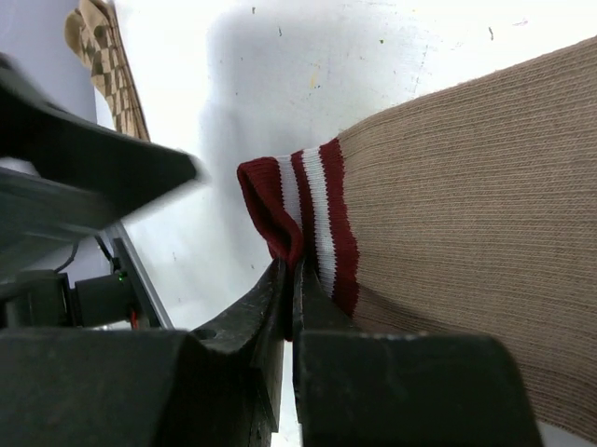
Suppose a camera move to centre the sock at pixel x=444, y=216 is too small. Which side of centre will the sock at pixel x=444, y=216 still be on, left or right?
right

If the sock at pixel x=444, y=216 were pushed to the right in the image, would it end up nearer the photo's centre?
no

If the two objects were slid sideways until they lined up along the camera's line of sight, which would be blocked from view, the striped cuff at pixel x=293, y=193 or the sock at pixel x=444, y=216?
the striped cuff

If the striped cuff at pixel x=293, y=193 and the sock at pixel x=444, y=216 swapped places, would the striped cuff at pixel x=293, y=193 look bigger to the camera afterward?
yes

